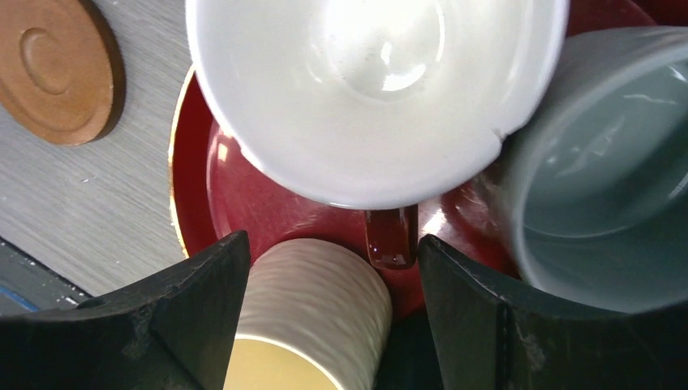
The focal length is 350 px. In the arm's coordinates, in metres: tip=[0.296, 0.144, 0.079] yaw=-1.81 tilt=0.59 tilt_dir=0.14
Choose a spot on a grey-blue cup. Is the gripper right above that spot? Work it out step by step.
Grey-blue cup: at (581, 187)
Where the gripper would land: (361, 193)
Gap right in the picture: about 0.113 m
Gap up in the picture: about 0.014 m
Picture right, in the arm's axes = (cos(yaw), sin(yaw)) = (cos(-1.81), sin(-1.81)) = (-0.237, -0.972)
Picture up, in the arm's axes = (-sin(yaw), cos(yaw)) = (0.972, -0.237)
Move = gap right * picture right + gap up * picture up = 0.113 * (-0.237, -0.972) + 0.014 * (0.972, -0.237) = (-0.013, -0.113) m
Target = tip + move = (0.296, 0.144) + (-0.013, -0.113) = (0.283, 0.031) m
Length of the move = sqrt((-0.013)^2 + (-0.113)^2) = 0.114 m
Lined up (within 0.02 m)? 0.114 >= 0.02, so no
